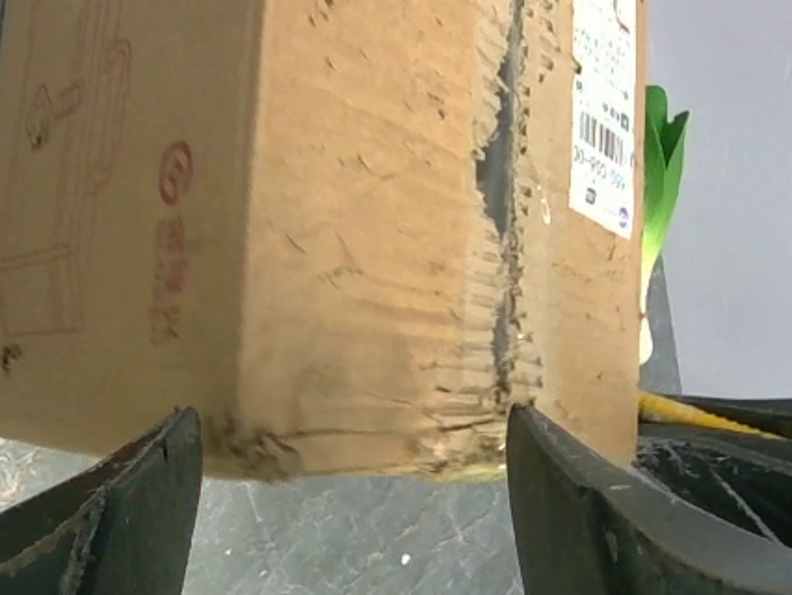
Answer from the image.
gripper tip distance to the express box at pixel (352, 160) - 6 centimetres
